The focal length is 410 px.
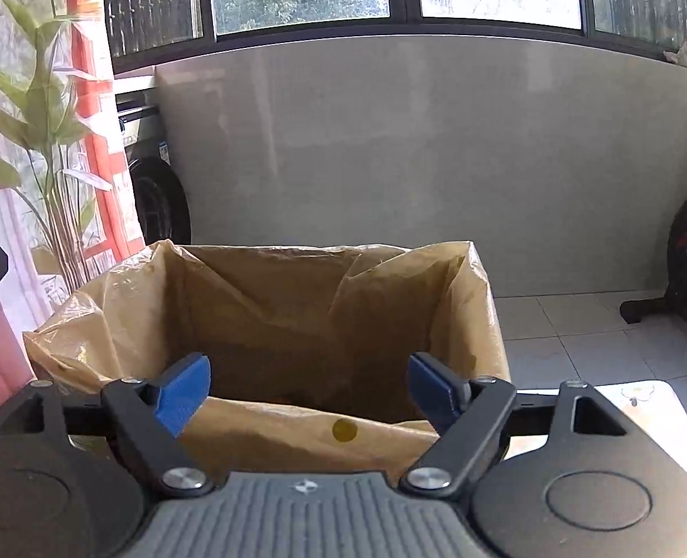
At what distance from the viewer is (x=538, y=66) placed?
1.174 m

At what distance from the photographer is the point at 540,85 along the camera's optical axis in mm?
1203

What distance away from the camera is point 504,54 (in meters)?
1.173

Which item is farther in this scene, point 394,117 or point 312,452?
point 394,117

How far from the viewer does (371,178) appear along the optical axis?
1.415 meters

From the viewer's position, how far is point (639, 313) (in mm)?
1347

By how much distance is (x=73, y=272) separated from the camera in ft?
2.096

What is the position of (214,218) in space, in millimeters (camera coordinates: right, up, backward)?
(-487, 230, -1522)

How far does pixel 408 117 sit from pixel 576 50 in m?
0.683

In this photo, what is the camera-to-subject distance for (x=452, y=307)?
296mm

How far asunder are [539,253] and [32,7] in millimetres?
1695

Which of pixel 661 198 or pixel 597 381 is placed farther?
pixel 661 198

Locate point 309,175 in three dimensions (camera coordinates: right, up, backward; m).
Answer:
(-0.117, 0.360, -1.425)

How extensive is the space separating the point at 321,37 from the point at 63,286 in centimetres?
116.5

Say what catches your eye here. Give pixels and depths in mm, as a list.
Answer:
- green leafy plant (42, 100): 510 mm
- box (309, 300): 359 mm

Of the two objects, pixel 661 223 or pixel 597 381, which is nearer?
pixel 597 381

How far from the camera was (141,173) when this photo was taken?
3.846ft

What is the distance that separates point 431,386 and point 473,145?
137.5 cm
